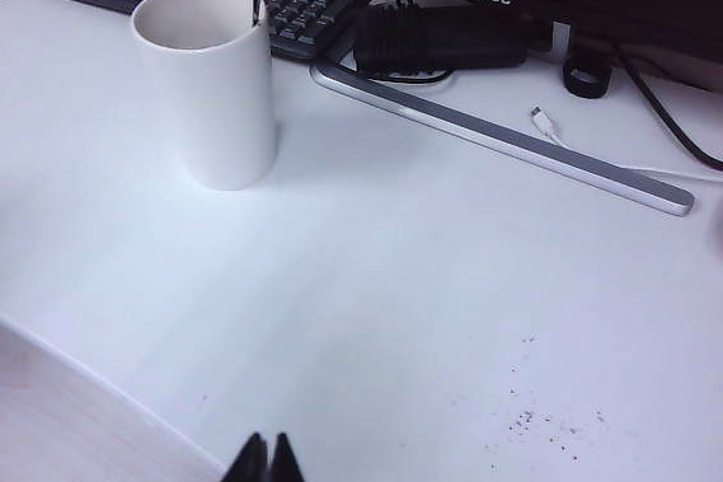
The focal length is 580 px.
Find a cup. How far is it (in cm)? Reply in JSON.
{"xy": [215, 87], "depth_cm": 35.7}
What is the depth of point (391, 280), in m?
0.372
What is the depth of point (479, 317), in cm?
35.2
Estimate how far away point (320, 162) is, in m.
0.445
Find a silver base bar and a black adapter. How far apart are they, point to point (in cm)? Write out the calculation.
Silver base bar: pixel (507, 144), depth ≈ 44.0 cm
Black adapter: pixel (444, 36), depth ≈ 49.9 cm
Offset in the image plane ≈ 10.7 cm
Depth offset = 49.9 − 44.0 = 5.9 cm
Distance = √(offset in the image plane² + depth offset²) = √(10.7² + 5.9²) = 12.2 cm
